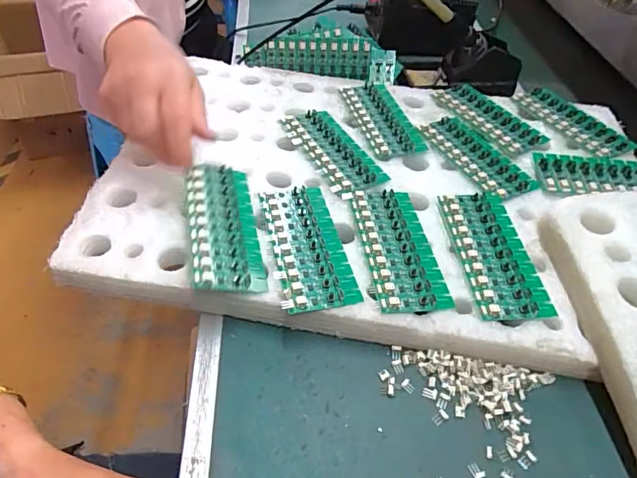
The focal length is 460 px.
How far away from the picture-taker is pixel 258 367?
36.4 centimetres

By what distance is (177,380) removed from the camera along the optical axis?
44.13 inches

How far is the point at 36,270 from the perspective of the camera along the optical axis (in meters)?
1.350

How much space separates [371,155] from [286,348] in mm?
235

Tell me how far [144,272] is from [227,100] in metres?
0.271

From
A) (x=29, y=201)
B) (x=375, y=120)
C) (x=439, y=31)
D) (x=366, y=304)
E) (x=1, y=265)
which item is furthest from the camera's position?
(x=29, y=201)

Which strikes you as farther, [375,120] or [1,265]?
[1,265]

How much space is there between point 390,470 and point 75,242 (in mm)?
313

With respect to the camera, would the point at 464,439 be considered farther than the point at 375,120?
No

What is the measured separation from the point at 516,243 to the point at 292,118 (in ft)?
0.895

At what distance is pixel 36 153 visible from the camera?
5.381 ft

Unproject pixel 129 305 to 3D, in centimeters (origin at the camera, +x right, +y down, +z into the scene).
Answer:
(-53.6, 18.9, 126.3)

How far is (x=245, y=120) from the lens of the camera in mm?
528

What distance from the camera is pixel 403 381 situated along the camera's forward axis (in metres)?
0.367

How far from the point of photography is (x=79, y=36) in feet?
1.544

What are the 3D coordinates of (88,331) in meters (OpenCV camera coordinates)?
(-0.644, 0.258, 1.236)

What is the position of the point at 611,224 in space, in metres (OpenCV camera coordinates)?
(0.247, -0.012, 0.407)

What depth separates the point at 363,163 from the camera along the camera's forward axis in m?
0.488

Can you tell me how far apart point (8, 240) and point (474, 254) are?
1485 millimetres

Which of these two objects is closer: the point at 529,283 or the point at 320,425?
the point at 320,425

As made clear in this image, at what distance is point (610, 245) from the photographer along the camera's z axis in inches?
15.50

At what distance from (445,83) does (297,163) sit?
293 mm

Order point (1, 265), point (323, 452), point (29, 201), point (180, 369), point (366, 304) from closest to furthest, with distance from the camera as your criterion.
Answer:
1. point (323, 452)
2. point (366, 304)
3. point (180, 369)
4. point (1, 265)
5. point (29, 201)
